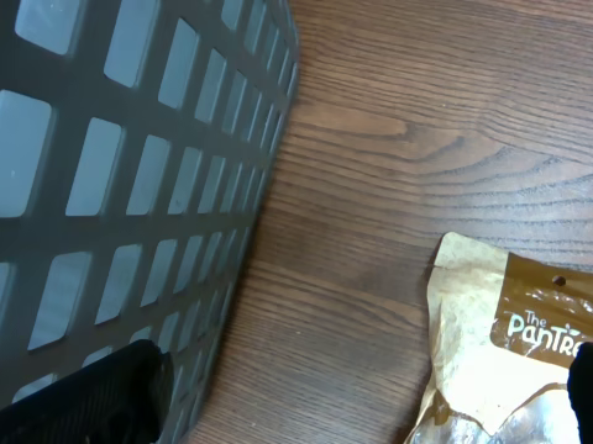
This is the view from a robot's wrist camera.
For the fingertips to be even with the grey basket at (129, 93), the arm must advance 49 millimeters.
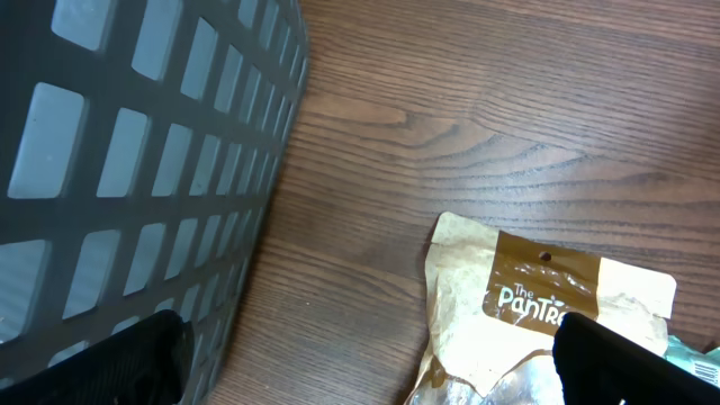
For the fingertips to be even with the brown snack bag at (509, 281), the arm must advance 124 millimeters.
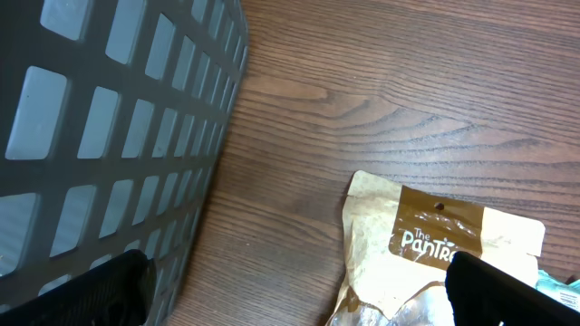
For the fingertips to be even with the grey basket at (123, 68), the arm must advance 47 millimeters.
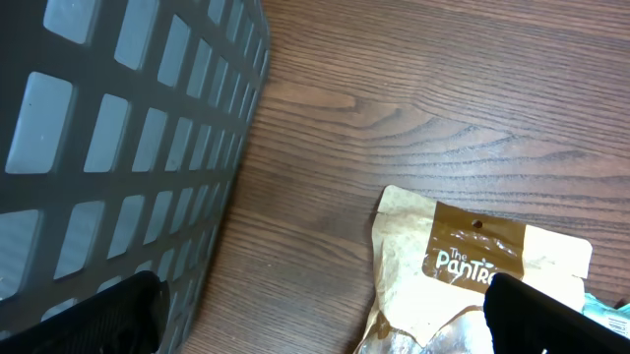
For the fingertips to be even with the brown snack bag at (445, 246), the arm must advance 124 millimeters.
